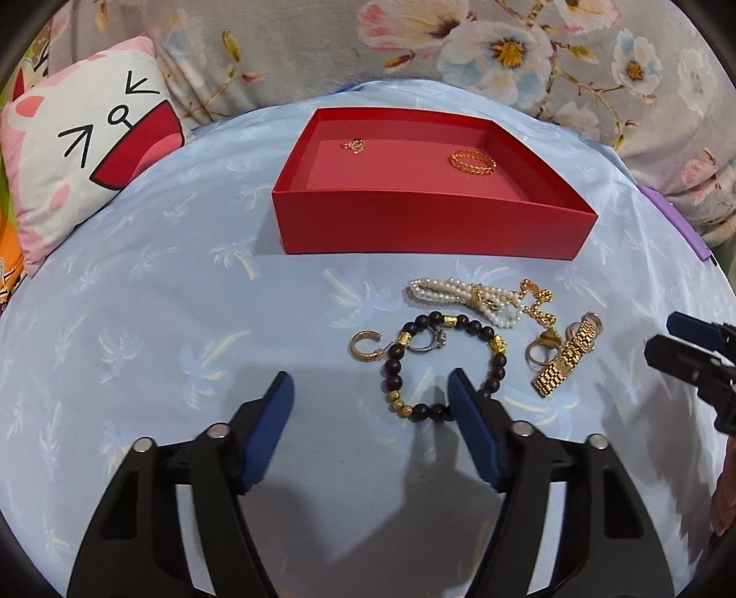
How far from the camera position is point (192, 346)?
0.14 metres

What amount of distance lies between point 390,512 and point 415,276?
0.14 metres

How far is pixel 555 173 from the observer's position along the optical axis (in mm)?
208

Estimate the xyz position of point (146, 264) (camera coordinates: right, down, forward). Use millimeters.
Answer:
(-184, -28, 181)

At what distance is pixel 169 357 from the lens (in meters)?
0.13

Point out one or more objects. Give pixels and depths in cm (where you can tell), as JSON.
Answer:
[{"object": "gold watch", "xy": [568, 359], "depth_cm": 13.3}, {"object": "grey floral blanket", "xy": [460, 51]}, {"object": "black bead bracelet", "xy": [500, 364]}, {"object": "pearl strand", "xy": [460, 295]}, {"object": "gold chain", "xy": [536, 304]}, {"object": "red tray", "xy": [433, 226], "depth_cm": 17.5}]

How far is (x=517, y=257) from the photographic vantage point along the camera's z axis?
196 mm

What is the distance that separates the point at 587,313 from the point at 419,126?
0.30 metres

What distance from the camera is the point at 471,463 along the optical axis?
0.340 feet

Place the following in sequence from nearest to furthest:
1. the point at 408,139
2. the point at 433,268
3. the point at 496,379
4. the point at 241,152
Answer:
1. the point at 496,379
2. the point at 433,268
3. the point at 241,152
4. the point at 408,139

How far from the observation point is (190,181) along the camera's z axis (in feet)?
0.90

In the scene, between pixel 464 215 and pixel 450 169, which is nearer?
pixel 464 215

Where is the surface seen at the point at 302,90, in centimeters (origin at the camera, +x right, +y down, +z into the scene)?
(-11.7, -37.2, 39.5)

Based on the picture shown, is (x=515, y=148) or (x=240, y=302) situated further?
(x=515, y=148)

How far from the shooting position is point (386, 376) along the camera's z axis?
13.2 centimetres

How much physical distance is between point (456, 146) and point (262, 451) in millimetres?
402

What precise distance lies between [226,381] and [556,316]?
202 millimetres

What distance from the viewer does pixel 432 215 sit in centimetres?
16.8
